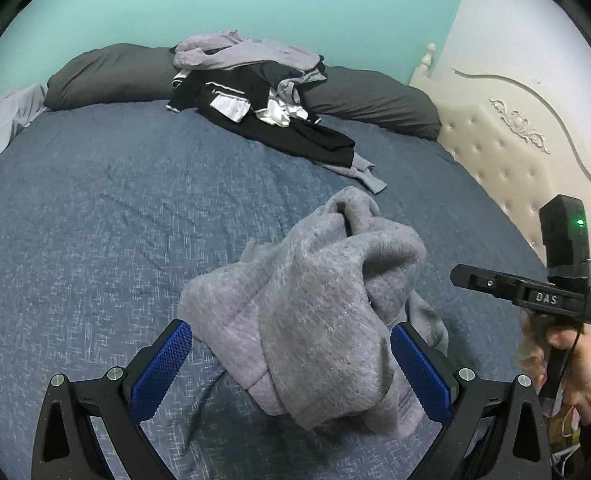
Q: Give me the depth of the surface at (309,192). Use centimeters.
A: 49.6 centimeters.
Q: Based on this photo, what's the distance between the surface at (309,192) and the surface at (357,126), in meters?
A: 0.587 meters.
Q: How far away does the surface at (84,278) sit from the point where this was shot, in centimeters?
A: 23.7 centimeters.
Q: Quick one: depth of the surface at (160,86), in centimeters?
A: 61.0 centimeters.
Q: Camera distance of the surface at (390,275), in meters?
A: 0.172 meters.
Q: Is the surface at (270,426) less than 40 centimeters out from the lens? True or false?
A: True.
